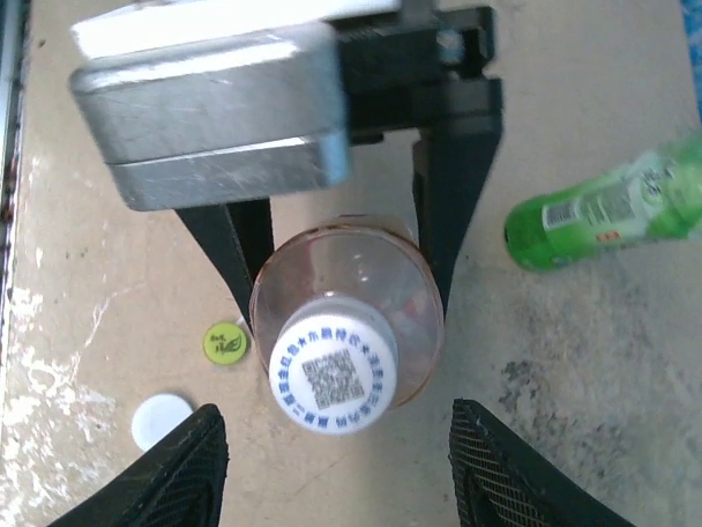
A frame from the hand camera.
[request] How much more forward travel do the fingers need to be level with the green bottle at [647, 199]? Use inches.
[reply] Looks like 8.3 inches.
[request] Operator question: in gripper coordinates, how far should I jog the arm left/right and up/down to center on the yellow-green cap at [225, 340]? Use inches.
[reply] Move 3.1 inches left and 4.6 inches down.
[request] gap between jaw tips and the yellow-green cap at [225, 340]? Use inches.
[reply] It measures 9.2 inches.
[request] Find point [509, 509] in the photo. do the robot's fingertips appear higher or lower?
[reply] In the photo, the robot's fingertips appear higher than point [509, 509].
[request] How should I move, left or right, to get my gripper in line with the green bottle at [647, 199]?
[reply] For the green bottle at [647, 199], it's right.
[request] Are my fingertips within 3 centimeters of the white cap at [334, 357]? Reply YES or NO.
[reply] YES
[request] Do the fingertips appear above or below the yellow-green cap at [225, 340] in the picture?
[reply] In the picture, the fingertips are below the yellow-green cap at [225, 340].
